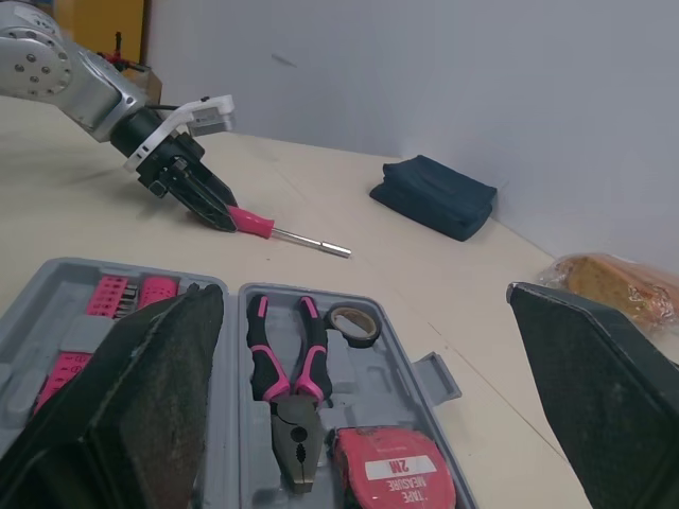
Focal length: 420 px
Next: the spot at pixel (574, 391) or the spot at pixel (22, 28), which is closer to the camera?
The spot at pixel (574, 391).
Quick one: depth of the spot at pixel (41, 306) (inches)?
About 9.8 inches.
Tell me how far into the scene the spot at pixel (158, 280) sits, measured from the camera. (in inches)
About 11.4 inches.
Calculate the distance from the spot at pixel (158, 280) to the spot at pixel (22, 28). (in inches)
About 8.3 inches.
